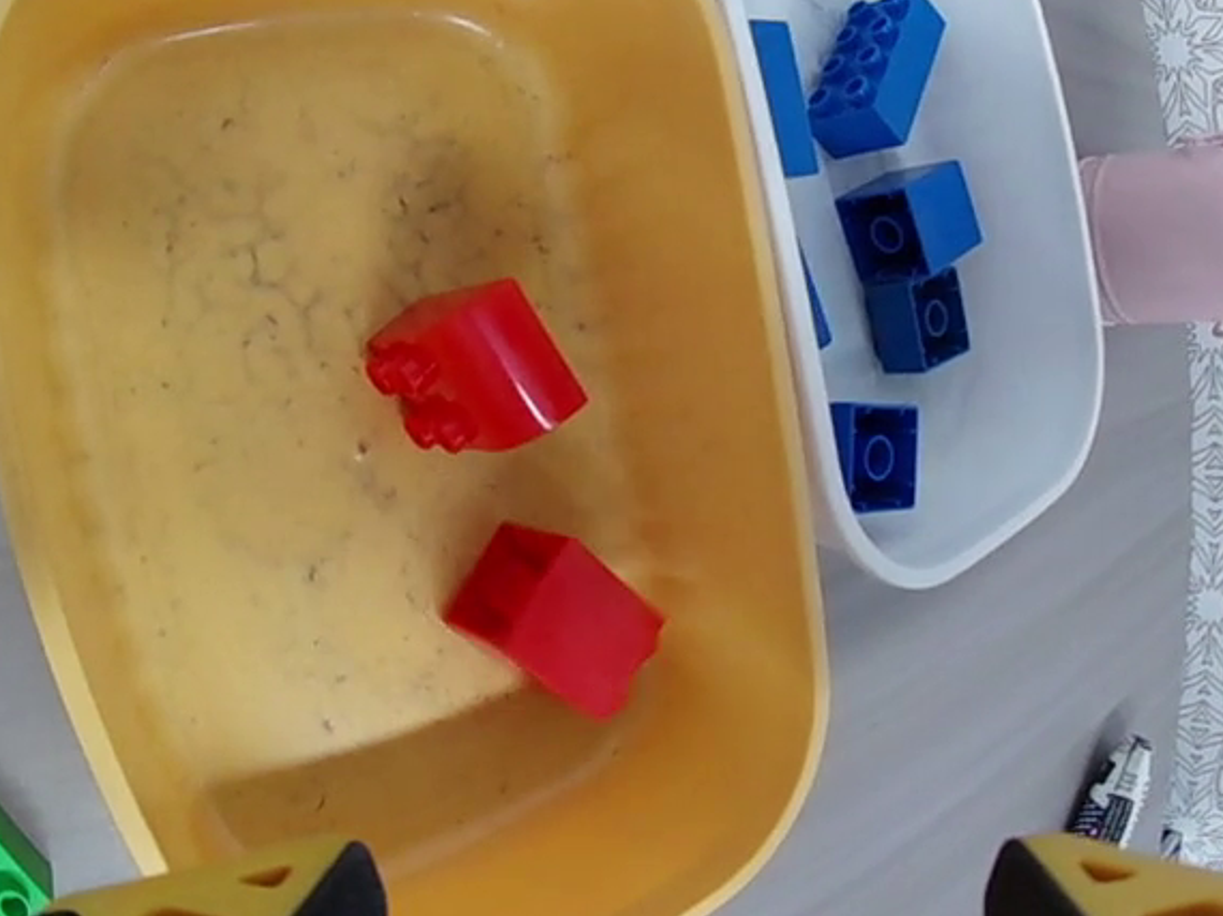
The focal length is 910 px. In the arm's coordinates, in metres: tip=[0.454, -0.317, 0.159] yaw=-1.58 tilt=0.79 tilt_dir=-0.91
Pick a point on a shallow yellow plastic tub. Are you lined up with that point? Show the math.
Shallow yellow plastic tub: pixel (5, 372)
Spot straight below the gripper: (300, 662)
Offset right in the picture ≈ -0.068 m
Offset up in the picture ≈ 0.062 m
Picture right, in the arm's axes = (cos(yaw), sin(yaw)) = (cos(-1.58), sin(-1.58)) = (-0.009, -1.000)
Picture up, in the arm's axes = (-sin(yaw), cos(yaw)) = (1.000, -0.009)
Move = offset right * picture right + offset up * picture up = -0.068 * (-0.009, -1.000) + 0.062 * (1.000, -0.009) = (0.063, 0.067) m
Goal = tip + move = (0.454, -0.317) + (0.063, 0.067) = (0.517, -0.250) m
Length of the move = sqrt(0.063^2 + 0.067^2) = 0.092 m
Lined up (within 0.02 m)? 0.092 >= 0.02, so no
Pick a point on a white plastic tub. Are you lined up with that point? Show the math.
White plastic tub: pixel (1037, 372)
Spot straight below the gripper: (300, 662)
Offset right in the picture ≈ 0.251 m
Offset up in the picture ≈ 0.081 m
Picture right, in the arm's axes = (cos(yaw), sin(yaw)) = (cos(-1.58), sin(-1.58)) = (-0.009, -1.000)
Picture up, in the arm's axes = (-sin(yaw), cos(yaw)) = (1.000, -0.009)
Move = offset right * picture right + offset up * picture up = 0.251 * (-0.009, -1.000) + 0.081 * (1.000, -0.009) = (0.079, -0.252) m
Goal = tip + move = (0.454, -0.317) + (0.079, -0.252) = (0.533, -0.569) m
Length of the move = sqrt(0.079^2 + (-0.252)^2) = 0.264 m
Lined up (within 0.02 m)? 0.264 >= 0.02, so no
